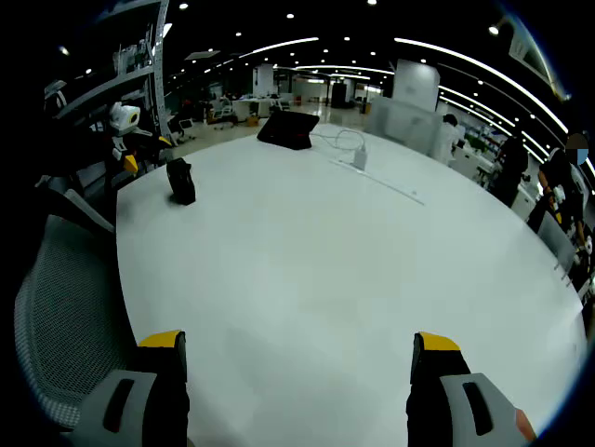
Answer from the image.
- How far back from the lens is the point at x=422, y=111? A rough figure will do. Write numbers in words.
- Seventy-seven centimetres.
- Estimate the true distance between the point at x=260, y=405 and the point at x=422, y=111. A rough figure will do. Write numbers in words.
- One hundred twenty-nine centimetres.
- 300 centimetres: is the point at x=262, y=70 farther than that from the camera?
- Yes.
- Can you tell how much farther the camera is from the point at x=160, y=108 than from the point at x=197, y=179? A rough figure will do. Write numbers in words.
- Thirty centimetres.
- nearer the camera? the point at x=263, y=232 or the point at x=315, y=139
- The point at x=263, y=232.
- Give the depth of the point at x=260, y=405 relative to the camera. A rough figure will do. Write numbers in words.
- Thirteen centimetres.
